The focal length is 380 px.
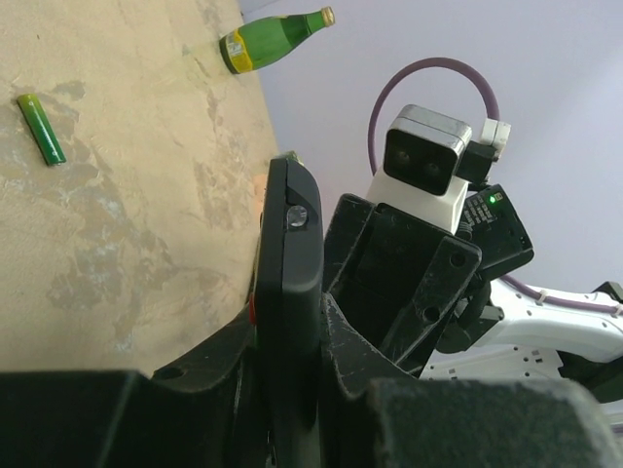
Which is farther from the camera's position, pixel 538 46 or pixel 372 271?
pixel 538 46

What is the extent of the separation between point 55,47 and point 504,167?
2.430ft

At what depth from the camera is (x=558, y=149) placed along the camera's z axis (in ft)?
2.399

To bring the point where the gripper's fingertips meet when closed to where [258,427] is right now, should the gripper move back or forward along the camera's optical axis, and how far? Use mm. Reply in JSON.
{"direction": "back", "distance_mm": 57}

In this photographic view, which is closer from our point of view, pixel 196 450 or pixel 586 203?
pixel 196 450

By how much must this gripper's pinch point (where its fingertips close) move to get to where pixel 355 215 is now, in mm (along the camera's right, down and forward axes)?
(30, -37, 73)

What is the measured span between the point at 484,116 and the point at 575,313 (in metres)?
0.497

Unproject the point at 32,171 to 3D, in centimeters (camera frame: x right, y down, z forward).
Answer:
(-17.2, -4.0, 22.6)

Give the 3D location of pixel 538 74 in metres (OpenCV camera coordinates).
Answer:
(0.431, -0.316, 0.731)

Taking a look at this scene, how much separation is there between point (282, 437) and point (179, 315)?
0.844 ft

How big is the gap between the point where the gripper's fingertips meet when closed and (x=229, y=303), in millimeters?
291

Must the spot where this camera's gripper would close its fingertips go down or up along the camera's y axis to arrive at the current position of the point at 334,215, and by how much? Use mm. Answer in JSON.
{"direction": "up", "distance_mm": 37}

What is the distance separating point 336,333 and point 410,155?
144 mm

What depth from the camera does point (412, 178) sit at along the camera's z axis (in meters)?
0.228

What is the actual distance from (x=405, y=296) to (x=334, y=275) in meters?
0.044

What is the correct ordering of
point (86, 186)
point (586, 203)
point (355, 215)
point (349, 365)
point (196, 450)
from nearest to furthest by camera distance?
point (196, 450) < point (349, 365) < point (355, 215) < point (86, 186) < point (586, 203)

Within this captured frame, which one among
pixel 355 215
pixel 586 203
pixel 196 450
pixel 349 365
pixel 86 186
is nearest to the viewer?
pixel 196 450

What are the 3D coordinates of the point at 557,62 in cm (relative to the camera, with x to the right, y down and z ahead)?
(46.2, -33.5, 72.3)

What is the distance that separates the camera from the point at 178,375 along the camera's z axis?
70 mm

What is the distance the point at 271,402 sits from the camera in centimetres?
9.0

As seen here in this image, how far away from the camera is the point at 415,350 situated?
0.204 meters

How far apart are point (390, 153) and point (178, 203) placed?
0.774ft

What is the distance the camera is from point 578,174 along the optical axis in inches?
28.57

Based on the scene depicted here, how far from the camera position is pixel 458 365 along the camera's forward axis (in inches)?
19.53

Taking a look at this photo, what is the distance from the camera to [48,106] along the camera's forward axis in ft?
0.819

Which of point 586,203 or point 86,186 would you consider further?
point 586,203

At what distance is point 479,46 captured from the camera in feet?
2.461
